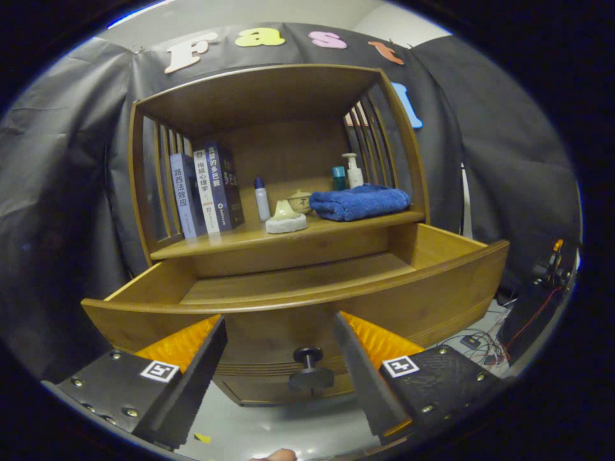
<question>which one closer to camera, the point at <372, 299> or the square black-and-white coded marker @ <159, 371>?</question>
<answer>square black-and-white coded marker @ <159, 371></answer>
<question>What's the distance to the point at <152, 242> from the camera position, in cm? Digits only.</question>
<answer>32.0</answer>
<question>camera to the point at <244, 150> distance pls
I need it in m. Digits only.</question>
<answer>0.624</answer>
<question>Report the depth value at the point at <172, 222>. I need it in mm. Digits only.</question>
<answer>445</answer>
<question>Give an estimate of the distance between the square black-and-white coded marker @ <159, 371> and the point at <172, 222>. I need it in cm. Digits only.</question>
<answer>49.1</answer>
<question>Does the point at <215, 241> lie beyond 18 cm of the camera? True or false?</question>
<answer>True</answer>
